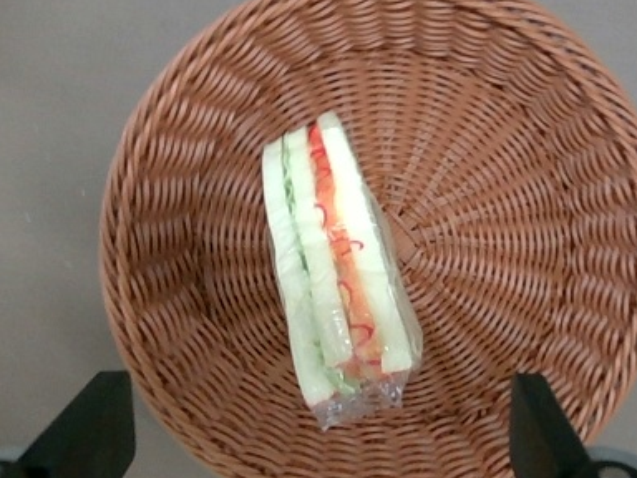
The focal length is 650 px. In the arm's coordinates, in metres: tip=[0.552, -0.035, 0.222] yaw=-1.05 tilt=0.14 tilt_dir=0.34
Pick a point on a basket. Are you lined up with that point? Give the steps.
Basket: at (505, 151)
Where the gripper would land: (338, 292)
Offset right in the picture ≈ 0.093 m
Offset up in the picture ≈ 0.060 m
Picture right, in the arm's axes = (cos(yaw), sin(yaw)) = (cos(-1.05), sin(-1.05)) = (0.498, -0.867)
Picture up, in the arm's axes = (-sin(yaw), cos(yaw)) = (0.867, 0.498)
Move = offset right * picture right + offset up * picture up = 0.093 * (0.498, -0.867) + 0.060 * (0.867, 0.498) = (0.098, -0.051) m
Target = tip + move = (0.552, -0.035) + (0.098, -0.051) = (0.650, -0.086) m
Length of the move = sqrt(0.098^2 + (-0.051)^2) = 0.110 m
Lined up (within 0.02 m)? 0.110 >= 0.02, so no
